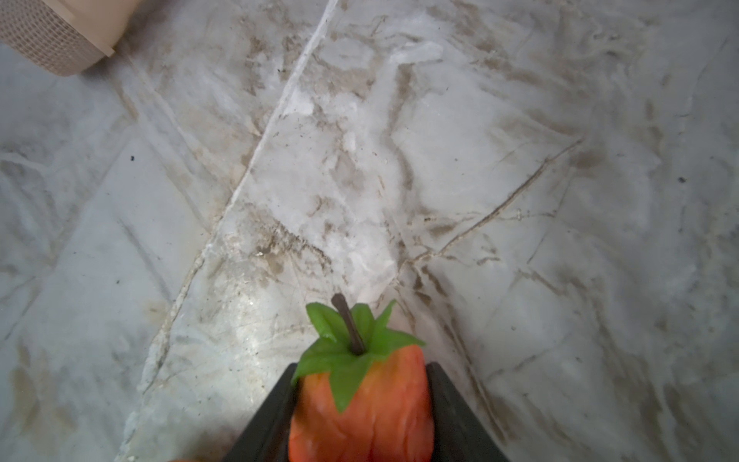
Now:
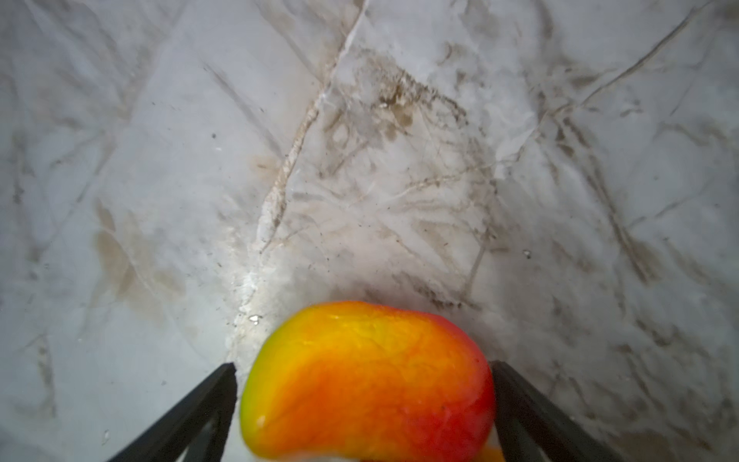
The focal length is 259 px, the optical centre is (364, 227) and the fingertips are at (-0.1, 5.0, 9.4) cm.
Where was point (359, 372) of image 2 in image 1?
out of view
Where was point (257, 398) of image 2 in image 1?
out of view
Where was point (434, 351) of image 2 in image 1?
out of view
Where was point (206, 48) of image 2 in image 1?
[120, 204]
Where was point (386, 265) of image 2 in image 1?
[250, 410]
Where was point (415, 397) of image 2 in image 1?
out of view
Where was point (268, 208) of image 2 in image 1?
[154, 350]
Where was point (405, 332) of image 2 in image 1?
out of view
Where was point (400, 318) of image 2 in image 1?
out of view
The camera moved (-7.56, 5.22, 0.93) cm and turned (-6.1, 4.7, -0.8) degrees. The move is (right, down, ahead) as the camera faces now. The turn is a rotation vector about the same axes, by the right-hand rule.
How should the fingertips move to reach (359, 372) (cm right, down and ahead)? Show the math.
Same point in image 1: out of view, so can't triangulate
Depth by eye: about 7.6 cm
Right of the camera: about -0.2 cm
Down from the camera: about 4.0 cm
Offset = (right, down, depth) - fingertips = (-0.2, 4.0, 7.6) - (-0.1, 5.0, 9.4) = (-0.1, -1.0, -1.8) cm
Would closing now pinch that exact spot? maybe
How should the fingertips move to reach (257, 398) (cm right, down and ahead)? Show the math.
Same point in image 1: out of view, so can't triangulate
Depth by eye: about 7.5 cm
Right of the camera: about -3.1 cm
Down from the camera: about 4.6 cm
Offset = (right, down, depth) - fingertips = (-3.1, 4.6, 7.5) - (-0.1, 5.0, 9.4) = (-3.0, -0.4, -1.9) cm
Would closing now pinch that exact spot? maybe
